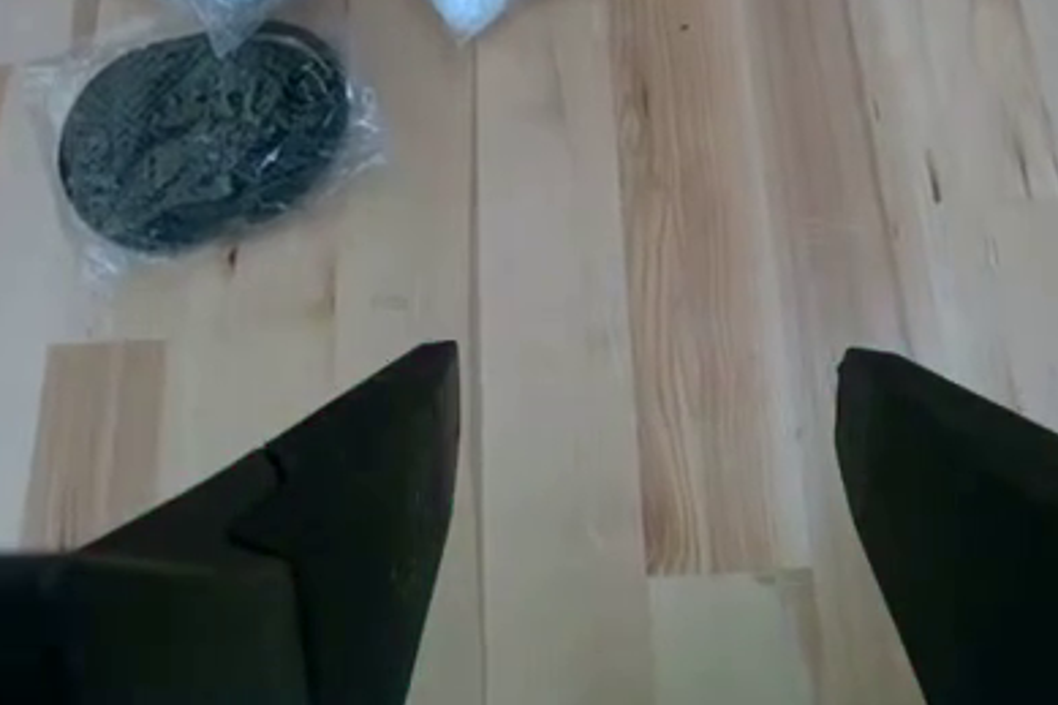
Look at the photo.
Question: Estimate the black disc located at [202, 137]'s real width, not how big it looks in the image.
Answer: I'd put it at 9.7 centimetres.

